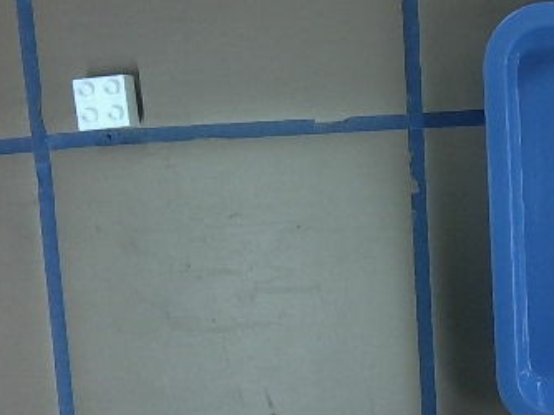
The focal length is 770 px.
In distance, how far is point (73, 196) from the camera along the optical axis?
521 millimetres

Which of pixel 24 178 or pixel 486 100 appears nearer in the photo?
pixel 486 100

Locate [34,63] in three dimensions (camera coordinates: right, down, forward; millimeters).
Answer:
(-153, -92, 512)

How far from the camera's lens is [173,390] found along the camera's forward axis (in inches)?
20.94

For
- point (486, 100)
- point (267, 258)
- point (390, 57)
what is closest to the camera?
point (486, 100)

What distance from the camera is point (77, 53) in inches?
19.95

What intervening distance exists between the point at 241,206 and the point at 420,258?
12.1 centimetres

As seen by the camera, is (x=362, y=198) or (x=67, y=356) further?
(x=67, y=356)

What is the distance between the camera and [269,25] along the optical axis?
19.15 inches

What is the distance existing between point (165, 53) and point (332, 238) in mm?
159

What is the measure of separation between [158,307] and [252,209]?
91mm

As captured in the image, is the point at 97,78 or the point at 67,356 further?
the point at 67,356

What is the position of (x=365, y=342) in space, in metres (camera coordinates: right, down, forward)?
(0.059, 0.089, 0.508)

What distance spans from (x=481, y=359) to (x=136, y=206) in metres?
0.25

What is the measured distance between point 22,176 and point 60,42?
3.56 inches

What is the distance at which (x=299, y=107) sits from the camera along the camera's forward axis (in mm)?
491

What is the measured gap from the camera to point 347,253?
0.50 metres

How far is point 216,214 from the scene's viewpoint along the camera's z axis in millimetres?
509

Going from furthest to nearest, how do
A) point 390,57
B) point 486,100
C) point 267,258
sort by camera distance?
point 267,258, point 390,57, point 486,100

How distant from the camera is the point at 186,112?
50.2cm

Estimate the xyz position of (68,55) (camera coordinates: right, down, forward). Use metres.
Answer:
(-0.131, -0.097, 0.508)

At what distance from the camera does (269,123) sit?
49.5 cm

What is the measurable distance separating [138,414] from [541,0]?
377 millimetres
